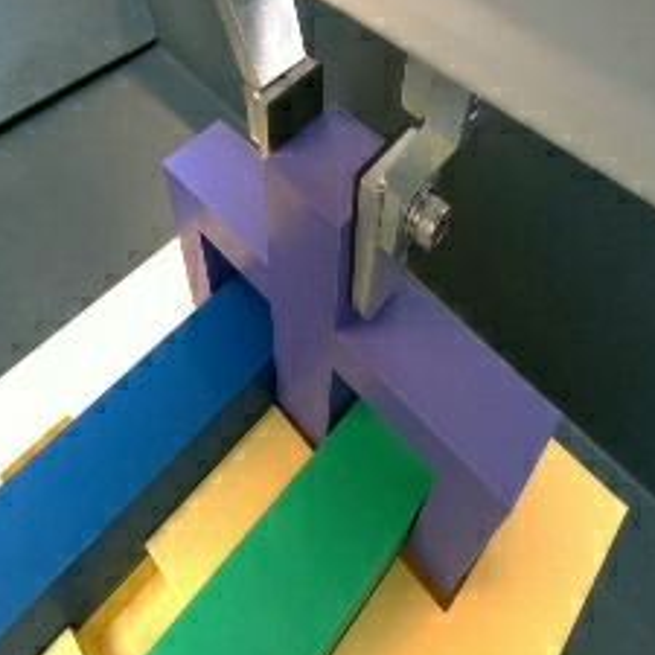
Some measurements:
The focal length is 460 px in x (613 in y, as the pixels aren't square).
Q1. When you look at this picture and think about how far things are from the camera, which would you say is nearer, point (513, 589) or the green bar at (289, 569)?
A1. The green bar at (289, 569) is the nearer one.

Q2. how far the green bar at (289, 569) from point (641, 641)
A2. I get 185 mm.

Q3. i need the depth for point (68, 21)
A3. Maybe 397 mm.

Q4. Which is closest to the camera between point (327, 621) and point (176, 502)?
A4. The nearer one is point (327, 621).

Q5. How far into the scene is point (641, 641), counting from the camera?
A5. Roughly 220 mm.

Q6. Depth difference? point (193, 438) vs. point (237, 30).
A6. Roughly 49 mm farther from the camera.

Q7. What is the true 3D distance from point (327, 621) to point (513, 589)?
A7. Roughly 80 mm in a straight line.

